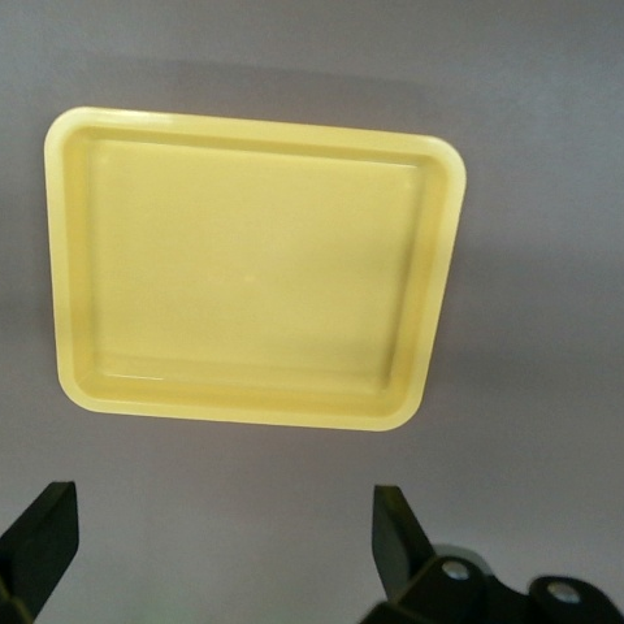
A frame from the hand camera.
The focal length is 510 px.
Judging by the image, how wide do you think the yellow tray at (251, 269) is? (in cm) I'd put it at 33.0 centimetres.
